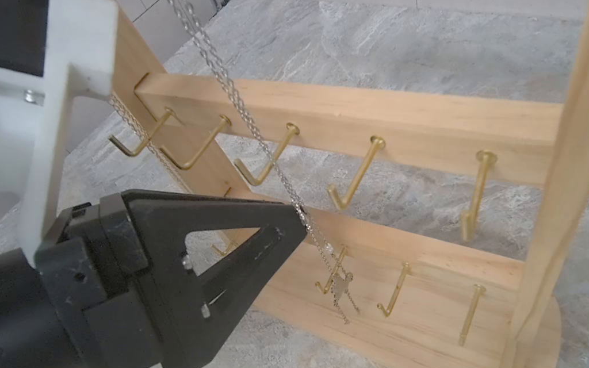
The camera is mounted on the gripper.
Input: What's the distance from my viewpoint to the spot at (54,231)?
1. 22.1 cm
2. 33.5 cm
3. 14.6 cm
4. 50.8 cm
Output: 3
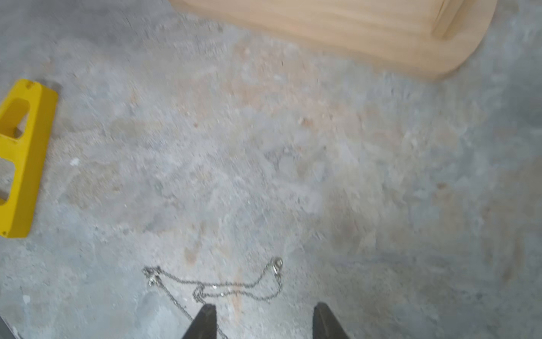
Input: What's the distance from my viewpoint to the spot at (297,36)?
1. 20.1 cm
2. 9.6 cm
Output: 1
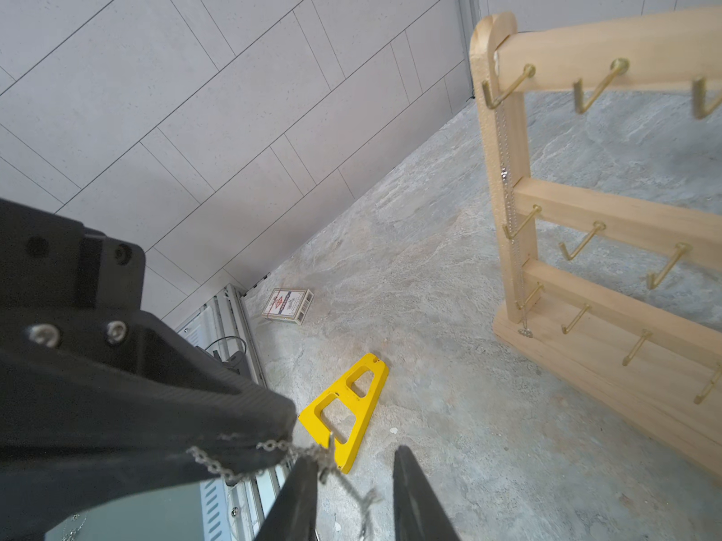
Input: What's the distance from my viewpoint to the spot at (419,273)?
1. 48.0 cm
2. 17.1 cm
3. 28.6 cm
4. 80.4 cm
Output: 1
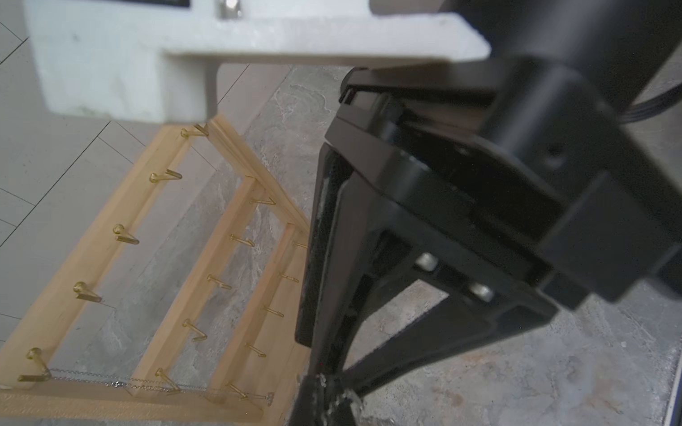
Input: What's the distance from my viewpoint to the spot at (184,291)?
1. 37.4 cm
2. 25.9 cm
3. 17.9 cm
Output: 2
